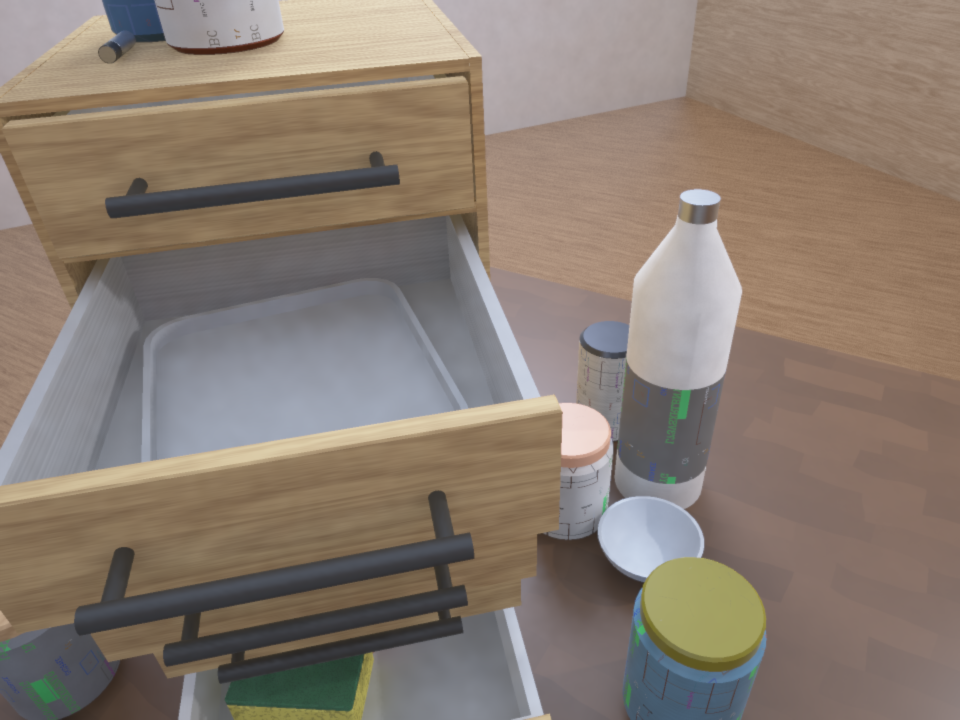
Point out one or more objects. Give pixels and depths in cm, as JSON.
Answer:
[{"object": "bottle", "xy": [677, 357], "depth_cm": 58.3}, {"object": "bowl", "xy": [647, 535], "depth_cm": 66.6}]

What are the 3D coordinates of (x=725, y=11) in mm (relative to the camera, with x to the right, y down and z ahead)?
(1400, -1987, 4002)

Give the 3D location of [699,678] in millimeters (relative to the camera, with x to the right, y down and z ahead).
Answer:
(139, 202, 444)

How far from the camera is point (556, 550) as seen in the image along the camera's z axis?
0.661 m

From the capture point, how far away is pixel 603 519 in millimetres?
650

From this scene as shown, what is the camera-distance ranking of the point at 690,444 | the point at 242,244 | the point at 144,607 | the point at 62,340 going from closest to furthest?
the point at 144,607, the point at 62,340, the point at 242,244, the point at 690,444

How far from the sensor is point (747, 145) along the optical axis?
374.7 cm

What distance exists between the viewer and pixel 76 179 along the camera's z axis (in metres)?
0.383

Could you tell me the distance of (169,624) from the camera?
38.1 centimetres

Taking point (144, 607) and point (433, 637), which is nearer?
point (144, 607)

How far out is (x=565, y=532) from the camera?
2.159 feet

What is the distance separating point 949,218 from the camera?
2956 millimetres

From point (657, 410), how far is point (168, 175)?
0.429 m

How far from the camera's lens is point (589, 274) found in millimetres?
2706

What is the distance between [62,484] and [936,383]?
0.901 meters

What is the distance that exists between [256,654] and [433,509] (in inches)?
10.19

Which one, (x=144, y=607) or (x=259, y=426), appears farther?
(x=259, y=426)

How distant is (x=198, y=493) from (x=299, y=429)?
0.398 ft
